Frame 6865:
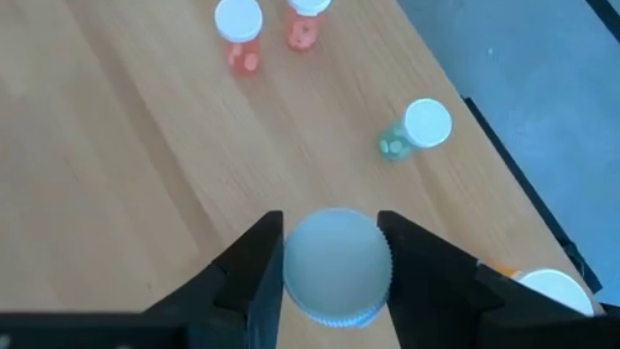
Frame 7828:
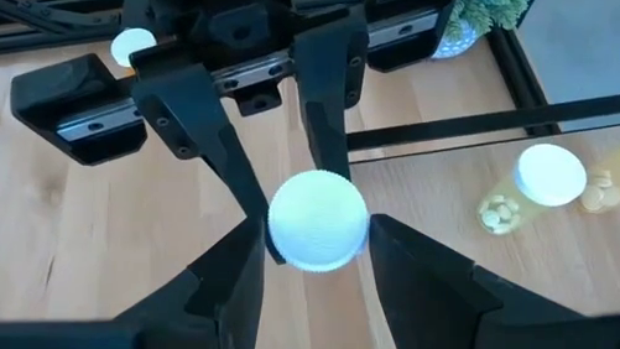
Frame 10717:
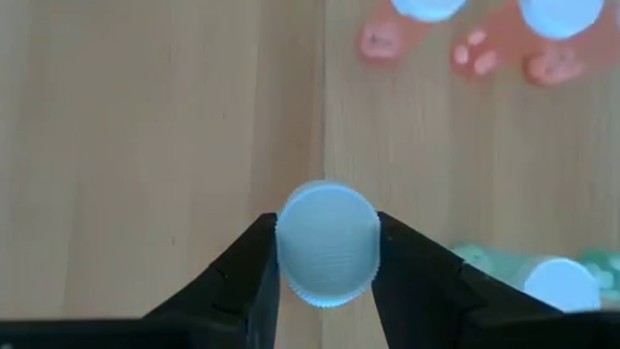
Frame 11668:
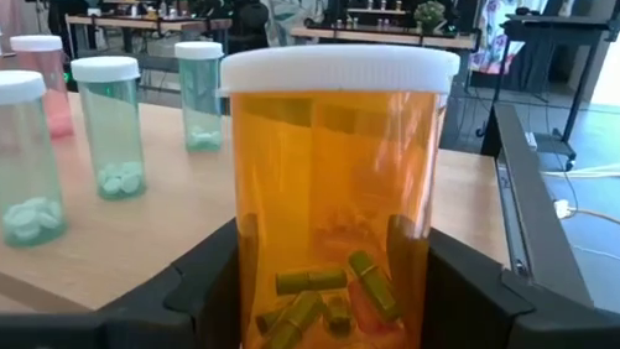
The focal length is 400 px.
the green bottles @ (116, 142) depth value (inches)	7
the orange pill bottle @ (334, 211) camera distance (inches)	3
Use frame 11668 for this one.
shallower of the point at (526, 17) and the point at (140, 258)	point at (140, 258)
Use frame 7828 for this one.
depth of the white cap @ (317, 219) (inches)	4
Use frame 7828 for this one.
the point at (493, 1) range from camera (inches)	14
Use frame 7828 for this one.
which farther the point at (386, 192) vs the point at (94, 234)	point at (94, 234)
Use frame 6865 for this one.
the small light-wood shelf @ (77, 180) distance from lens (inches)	15
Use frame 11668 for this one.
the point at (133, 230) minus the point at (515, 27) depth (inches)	-108
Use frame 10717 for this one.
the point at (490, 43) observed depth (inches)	7
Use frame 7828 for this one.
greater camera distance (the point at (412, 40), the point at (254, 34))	point at (412, 40)
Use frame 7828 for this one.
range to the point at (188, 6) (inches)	6
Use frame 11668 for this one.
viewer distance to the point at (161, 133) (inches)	11
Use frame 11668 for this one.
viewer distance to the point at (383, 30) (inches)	114
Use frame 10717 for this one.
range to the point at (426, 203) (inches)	8
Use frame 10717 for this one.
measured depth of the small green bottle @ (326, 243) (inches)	4
